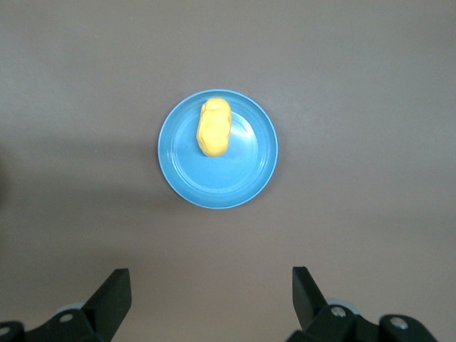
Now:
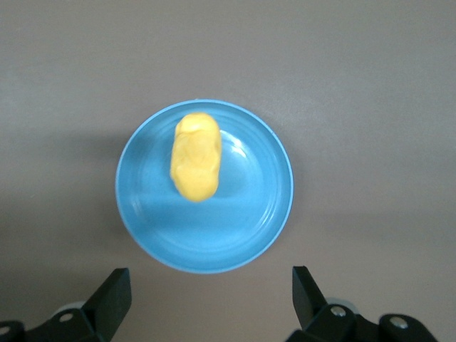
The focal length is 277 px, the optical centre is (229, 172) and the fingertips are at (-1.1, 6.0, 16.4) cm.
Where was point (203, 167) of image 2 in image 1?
[220, 133]
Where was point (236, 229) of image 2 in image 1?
[237, 181]
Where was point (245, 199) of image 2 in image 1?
[245, 160]
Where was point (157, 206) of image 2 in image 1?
[184, 160]
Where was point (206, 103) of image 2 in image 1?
[221, 92]
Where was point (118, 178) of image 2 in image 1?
[160, 140]
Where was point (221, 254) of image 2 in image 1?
[225, 198]
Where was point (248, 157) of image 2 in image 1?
[248, 132]
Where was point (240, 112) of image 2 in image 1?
[245, 99]
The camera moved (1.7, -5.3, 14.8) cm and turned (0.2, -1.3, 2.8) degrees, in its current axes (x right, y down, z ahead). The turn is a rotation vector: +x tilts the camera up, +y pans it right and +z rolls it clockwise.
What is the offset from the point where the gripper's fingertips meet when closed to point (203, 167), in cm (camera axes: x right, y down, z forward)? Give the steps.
Same point in image 1: (220, 133)
Lens distortion: small
Without the rotation = (220, 133) rotated by (-0.2, 1.3, -2.8) degrees = (224, 134)
Disparity in y = 134 - 167 = -33 px
Pixels from centre = 134 - 172 = -38 px
Depth = (focal length × move down - pixels from centre × move ahead) / disparity = (277 × (-5.3) - (-38) × 14.8) / (-33) = (-1468.1 - (-562.4)) / (-33) = -905.7 / (-33) = 27.4 cm
Right of the camera = (x - centre x) × depth / focal length = (203 - 229) × 27.4 / 277 = -2.6 cm
Down from the camera = (y - centre y) × depth / focal length = (167 - 172) × 27.4 / 277 = -0.5 cm
Offset = (right, down, depth) - fingertips = (-2.6, -0.5, 27.4) - (-1.1, 6.0, 16.4) = (-1.5, -6.5, 11.0) cm
Between the fingers? no
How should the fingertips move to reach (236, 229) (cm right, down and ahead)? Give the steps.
Same point in image 1: (237, 181)
Lens distortion: small
Without the rotation = (237, 181) rotated by (-0.2, 1.3, -2.8) degrees = (244, 181)
Disparity in y = 181 - 229 = -48 px
Pixels from centre = 181 - 172 = 9 px
Depth = (focal length × move down - pixels from centre × move ahead) / disparity = (277 × (-5.3) - 9 × 14.8) / (-48) = (-1468.1 - 133.2) / (-48) = -1601.3 / (-48) = 33.4 cm
Right of the camera ≈ 0.9 cm
Down from the camera ≈ 7.0 cm
Offset = (right, down, depth) - fingertips = (0.9, 7.0, 33.4) - (-1.1, 6.0, 16.4) = (2.0, 1.0, 17.0) cm
Between the fingers? no
